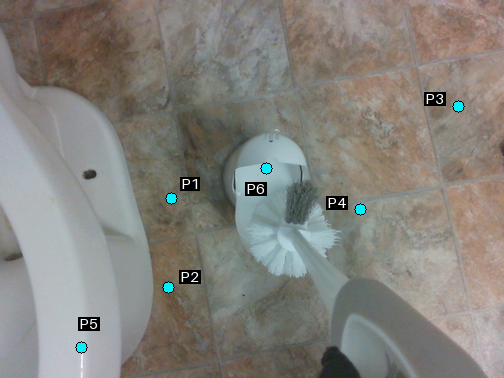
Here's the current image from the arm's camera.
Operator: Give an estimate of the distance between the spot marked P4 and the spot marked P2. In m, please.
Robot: about 0.327 metres
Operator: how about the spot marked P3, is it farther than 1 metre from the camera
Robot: nope
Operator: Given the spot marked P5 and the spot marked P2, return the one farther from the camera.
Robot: the spot marked P2
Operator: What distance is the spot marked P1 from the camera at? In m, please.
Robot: about 0.763 metres
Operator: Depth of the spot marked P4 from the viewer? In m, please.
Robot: about 0.757 metres
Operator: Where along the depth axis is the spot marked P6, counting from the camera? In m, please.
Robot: about 0.642 metres
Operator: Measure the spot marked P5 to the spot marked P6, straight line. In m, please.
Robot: about 0.345 metres
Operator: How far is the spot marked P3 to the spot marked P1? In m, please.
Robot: about 0.482 metres
